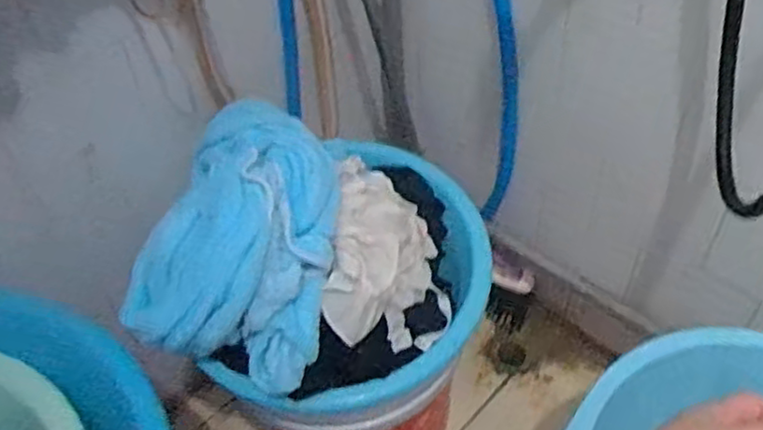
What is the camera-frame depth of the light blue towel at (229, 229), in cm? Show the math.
Edges: (294, 117), (195, 357)
Physical size across the view ≈ 24.9 cm
Size in the image = √((294 - 195)² + (357 - 117)²) = 260 px
Focal length ≈ 690 px
Depth = focal length × physical size / size in the image = 690 × 24.9 / 260 = 66.1 cm
